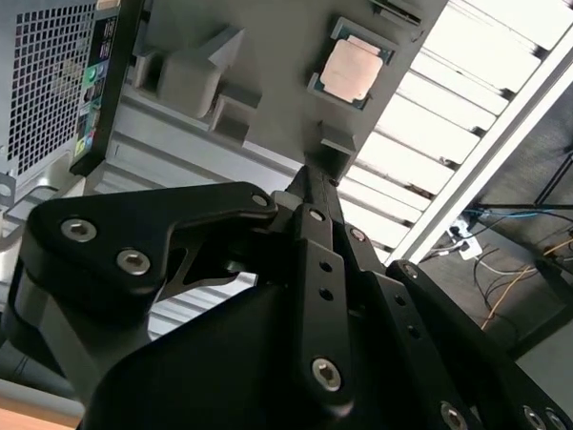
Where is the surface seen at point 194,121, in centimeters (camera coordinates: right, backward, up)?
(-9.0, -36.8, 9.2)

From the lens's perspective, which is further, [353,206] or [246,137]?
[353,206]

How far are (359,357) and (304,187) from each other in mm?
81

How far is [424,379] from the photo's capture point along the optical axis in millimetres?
72

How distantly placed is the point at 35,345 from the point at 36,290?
0.017 meters

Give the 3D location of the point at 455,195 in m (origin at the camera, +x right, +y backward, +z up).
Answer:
(0.181, -0.401, 0.021)

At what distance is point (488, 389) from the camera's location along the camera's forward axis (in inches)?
3.44

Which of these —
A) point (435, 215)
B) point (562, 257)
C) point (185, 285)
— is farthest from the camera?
point (562, 257)

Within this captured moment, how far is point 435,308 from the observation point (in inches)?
4.21

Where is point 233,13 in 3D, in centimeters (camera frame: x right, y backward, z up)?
(-4.4, -30.8, 16.7)

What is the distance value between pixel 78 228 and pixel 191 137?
319 mm

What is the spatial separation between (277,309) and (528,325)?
2020 mm

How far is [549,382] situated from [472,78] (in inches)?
71.12

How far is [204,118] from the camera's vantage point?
0.359m

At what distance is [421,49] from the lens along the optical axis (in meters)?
0.322

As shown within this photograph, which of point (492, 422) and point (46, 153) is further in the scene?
point (46, 153)

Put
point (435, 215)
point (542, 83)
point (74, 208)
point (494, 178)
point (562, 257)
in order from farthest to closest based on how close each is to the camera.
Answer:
point (562, 257) → point (494, 178) → point (435, 215) → point (542, 83) → point (74, 208)

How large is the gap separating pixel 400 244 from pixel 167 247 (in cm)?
39.2

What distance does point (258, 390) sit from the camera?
6.4cm

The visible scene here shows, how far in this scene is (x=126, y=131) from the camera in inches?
14.78

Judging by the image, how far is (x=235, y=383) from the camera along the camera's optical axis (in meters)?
0.063

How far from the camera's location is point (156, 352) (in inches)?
2.43

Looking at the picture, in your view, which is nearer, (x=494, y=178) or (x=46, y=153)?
(x=46, y=153)
